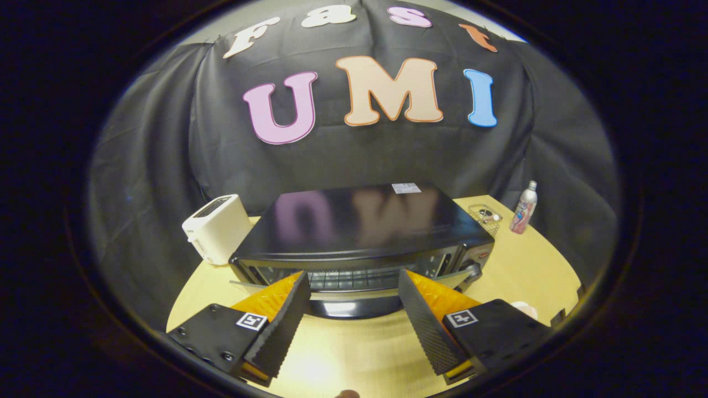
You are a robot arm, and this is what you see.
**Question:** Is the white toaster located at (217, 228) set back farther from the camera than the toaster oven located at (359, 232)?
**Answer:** Yep.

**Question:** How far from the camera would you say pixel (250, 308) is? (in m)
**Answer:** 0.075 m or so.

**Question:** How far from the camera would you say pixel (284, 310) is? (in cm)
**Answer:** Roughly 8.0 cm from the viewpoint.

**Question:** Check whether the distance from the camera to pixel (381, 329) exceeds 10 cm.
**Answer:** Yep.

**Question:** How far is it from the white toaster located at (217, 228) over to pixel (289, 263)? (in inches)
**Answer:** Around 13.2 in.

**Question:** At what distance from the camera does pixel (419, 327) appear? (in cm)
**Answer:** It's about 8.1 cm away.

